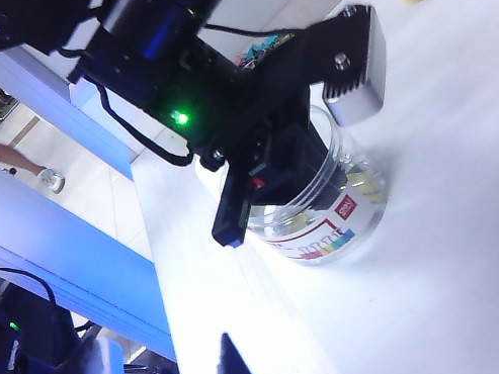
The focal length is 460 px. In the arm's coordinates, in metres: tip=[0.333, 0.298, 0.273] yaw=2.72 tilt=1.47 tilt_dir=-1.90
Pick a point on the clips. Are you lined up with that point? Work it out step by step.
Clips: pixel (360, 186)
Where the gripper would land if lowered straight down: below the image
Error right in the image ~ 0.010 m
Error up in the image ~ 0.173 m
Image right, in the arm's axes = (cos(yaw), sin(yaw)) = (cos(2.72), sin(2.72)) = (-0.912, 0.409)
Image up, in the arm's axes = (-sin(yaw), cos(yaw)) = (-0.409, -0.912)
Move = error right * image right + error up * image up = 0.010 * (-0.912, 0.409) + 0.173 * (-0.409, -0.912) = (-0.080, -0.154) m
Goal = tip + move = (0.333, 0.298) + (-0.080, -0.154) = (0.253, 0.144) m
Distance to move = sqrt((-0.080)**2 + (-0.154)**2) = 0.174 m
Lined up (within 0.02 m)? 0.174 >= 0.02, so no
